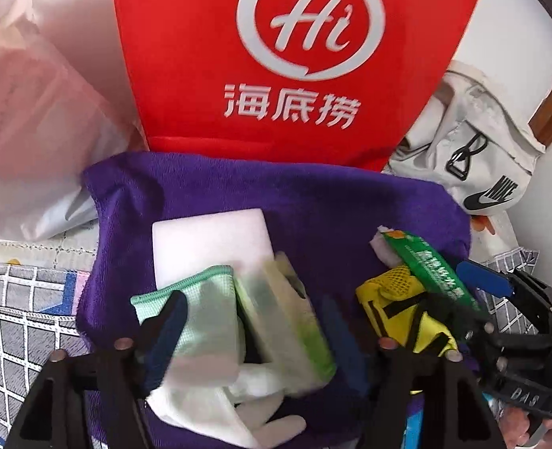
Straight-line distance, the surface at (54, 151) to the surface at (195, 43)? [centimetres] Round it.
approx. 11 centimeters
Which is the more faraway one, the surface at (296, 377) or the surface at (430, 196)?
the surface at (430, 196)
At what distance from the camera does the surface at (292, 92) appear? [centimetres] Round it.
approx. 15 centimeters
Tell me how far into the scene the surface at (405, 137) sits, measured from the camera. [centimetres] Round it.
approx. 22 centimeters
the depth at the surface at (195, 43)? [centimetres] Round it.
approx. 11 centimeters
How far are the surface at (203, 243) and the surface at (405, 137) from each other? [centimetres] Round it.
approx. 22 centimeters
